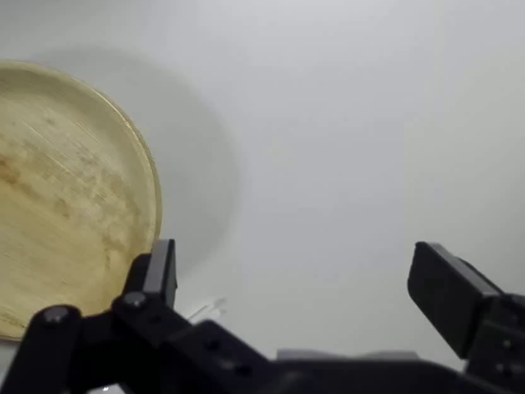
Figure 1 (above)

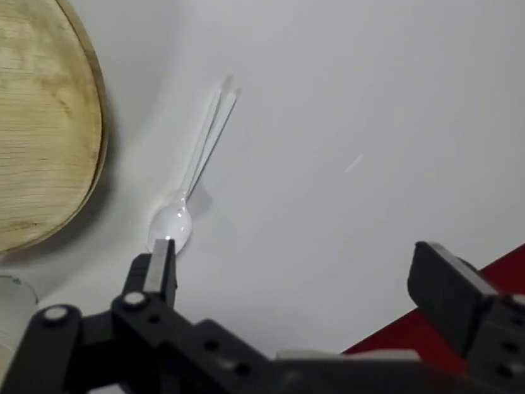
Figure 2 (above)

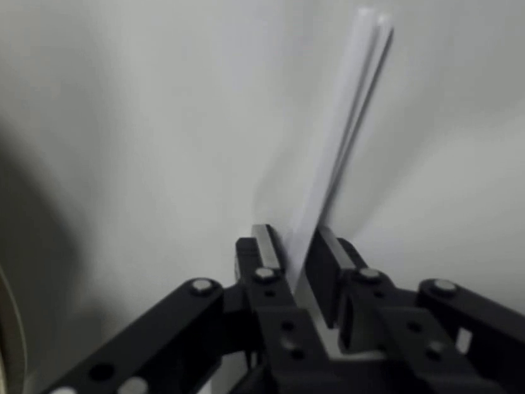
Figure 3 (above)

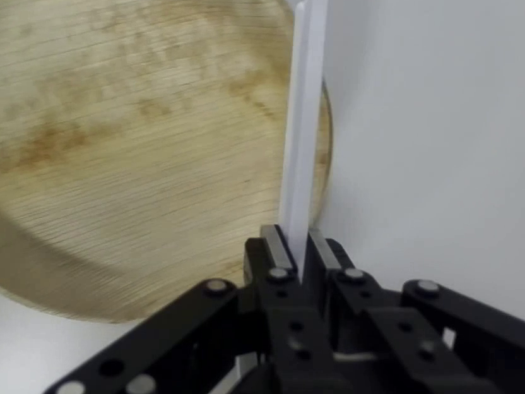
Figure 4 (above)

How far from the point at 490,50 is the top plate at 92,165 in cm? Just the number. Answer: 26.8
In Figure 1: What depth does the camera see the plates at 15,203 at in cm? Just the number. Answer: 37.4
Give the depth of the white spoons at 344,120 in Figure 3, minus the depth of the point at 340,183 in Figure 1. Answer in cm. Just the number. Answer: -31.6
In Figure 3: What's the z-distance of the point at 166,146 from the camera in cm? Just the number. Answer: 15.3
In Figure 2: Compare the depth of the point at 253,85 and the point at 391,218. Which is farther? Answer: point at 391,218
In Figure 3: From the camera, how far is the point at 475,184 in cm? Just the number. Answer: 16.8
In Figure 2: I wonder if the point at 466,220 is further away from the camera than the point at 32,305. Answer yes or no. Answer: yes
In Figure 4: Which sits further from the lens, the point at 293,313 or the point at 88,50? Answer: point at 88,50
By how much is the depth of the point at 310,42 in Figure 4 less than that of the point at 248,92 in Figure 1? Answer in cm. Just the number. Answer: 28.1
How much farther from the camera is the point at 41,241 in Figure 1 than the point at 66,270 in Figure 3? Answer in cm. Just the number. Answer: 21.6
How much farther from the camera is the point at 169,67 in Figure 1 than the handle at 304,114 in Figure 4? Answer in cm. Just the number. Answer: 25.0
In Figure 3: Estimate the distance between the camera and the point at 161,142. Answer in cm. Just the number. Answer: 15.2
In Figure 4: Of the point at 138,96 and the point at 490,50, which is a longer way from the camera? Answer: point at 490,50
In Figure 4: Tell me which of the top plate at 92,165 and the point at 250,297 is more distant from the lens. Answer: top plate at 92,165
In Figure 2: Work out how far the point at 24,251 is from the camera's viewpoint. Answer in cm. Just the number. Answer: 38.8
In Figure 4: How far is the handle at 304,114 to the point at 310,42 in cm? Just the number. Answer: 2.3
